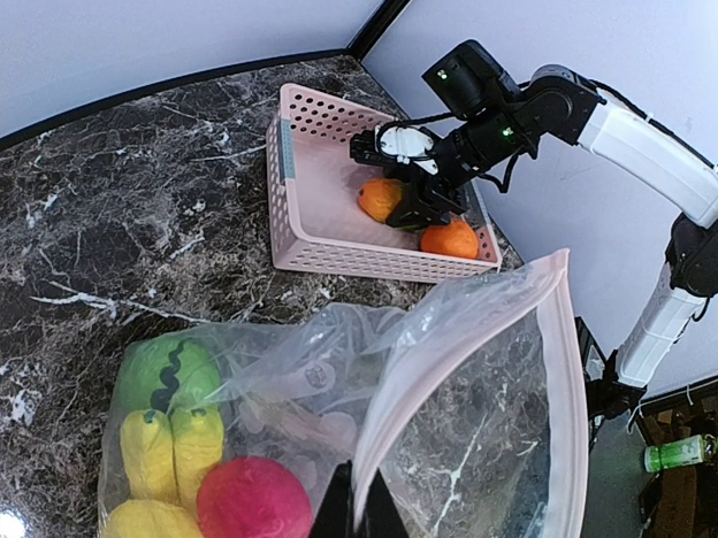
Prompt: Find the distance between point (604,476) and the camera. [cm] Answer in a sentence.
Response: The estimated depth of point (604,476) from the camera is 58 cm.

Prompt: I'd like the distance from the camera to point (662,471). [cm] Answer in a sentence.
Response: From where the picture was taken, point (662,471) is about 70 cm away.

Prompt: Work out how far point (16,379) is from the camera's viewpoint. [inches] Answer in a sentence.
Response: The distance between the lens and point (16,379) is 9 in.

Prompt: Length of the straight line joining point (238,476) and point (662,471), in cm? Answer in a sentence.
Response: The distance from point (238,476) to point (662,471) is 105 cm.

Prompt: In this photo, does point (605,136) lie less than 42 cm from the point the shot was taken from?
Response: Yes

